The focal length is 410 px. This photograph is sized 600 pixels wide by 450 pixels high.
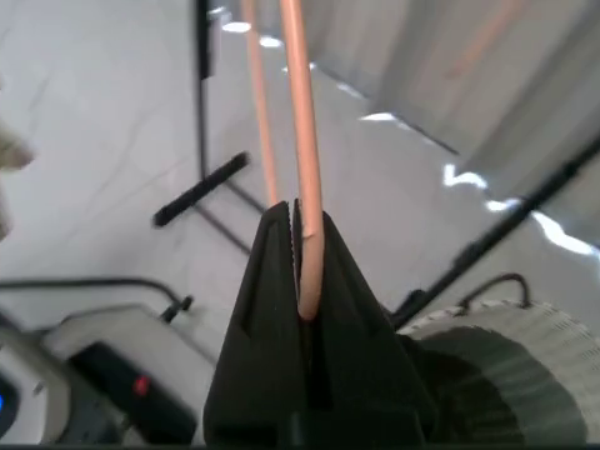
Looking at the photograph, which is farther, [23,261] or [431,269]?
[431,269]

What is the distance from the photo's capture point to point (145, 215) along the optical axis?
1234mm

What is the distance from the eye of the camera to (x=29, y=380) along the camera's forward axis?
0.36 meters

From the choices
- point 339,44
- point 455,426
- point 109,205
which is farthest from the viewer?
point 339,44

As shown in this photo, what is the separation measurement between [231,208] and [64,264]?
527 millimetres

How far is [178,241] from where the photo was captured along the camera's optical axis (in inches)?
47.69

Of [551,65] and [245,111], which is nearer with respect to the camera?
[551,65]

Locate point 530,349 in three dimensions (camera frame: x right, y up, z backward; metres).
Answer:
(0.464, -0.252, -0.862)

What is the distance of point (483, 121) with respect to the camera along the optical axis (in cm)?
132.3

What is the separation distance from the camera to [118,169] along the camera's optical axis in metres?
1.30

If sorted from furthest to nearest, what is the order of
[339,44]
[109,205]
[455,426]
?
[339,44]
[109,205]
[455,426]

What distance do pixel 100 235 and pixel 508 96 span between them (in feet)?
4.15

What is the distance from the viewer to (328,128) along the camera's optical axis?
5.011ft

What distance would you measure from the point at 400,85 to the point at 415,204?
16.40 inches

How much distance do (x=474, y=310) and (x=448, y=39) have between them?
0.85 m

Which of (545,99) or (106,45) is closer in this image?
(545,99)

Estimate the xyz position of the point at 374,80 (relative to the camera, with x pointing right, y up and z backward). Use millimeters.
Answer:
(264, 522, -1492)

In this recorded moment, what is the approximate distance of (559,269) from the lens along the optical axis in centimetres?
136.0

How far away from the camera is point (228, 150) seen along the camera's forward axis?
55.68 inches

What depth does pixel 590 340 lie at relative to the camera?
0.76 meters

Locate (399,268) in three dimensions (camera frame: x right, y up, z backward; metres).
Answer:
(0.304, -0.135, -1.295)

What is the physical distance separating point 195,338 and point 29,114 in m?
1.01

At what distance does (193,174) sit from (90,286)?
0.49 metres
